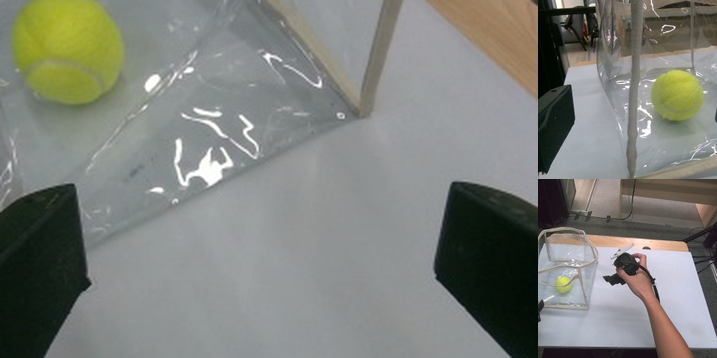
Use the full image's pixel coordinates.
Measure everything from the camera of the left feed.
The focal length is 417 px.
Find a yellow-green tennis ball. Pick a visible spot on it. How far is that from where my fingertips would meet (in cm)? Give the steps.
Where the fingertips would meet: at (263, 244), depth: about 11.2 cm
Yellow-green tennis ball: at (66, 46), depth: about 23.6 cm
Ahead = object depth - fingertip depth = 23.6 - 11.2 = 12.4 cm
Right of the fingertips: about -10.3 cm
Down from the fingertips: about -10.3 cm
Total distance = sqrt(ahead^2 + right^2 + down^2) = sqrt(12.4^2 + (-10.3)^2 + (-10.3)^2) = 19.1 cm
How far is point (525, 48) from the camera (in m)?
0.323
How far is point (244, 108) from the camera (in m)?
0.284
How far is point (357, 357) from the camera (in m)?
0.224
